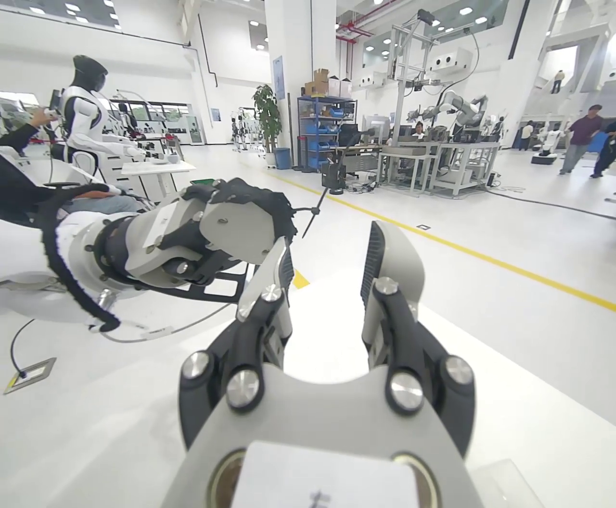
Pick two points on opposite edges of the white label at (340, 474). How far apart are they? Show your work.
Actual span: about 3.5 cm
Endpoints: (239, 474), (414, 474)
Span in pixels = 414 - 239 = 175 px
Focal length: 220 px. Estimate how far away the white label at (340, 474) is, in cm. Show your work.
Distance from the camera = focal length * actual span / span in pixels = 220 * 3.5 / 175 = 4.4 cm
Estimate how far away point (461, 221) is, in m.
2.603
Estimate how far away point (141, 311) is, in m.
1.303
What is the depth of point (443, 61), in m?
4.597
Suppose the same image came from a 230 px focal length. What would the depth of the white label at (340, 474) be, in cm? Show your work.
Distance from the camera = focal length * actual span / span in pixels = 230 * 3.5 / 175 = 4.6 cm
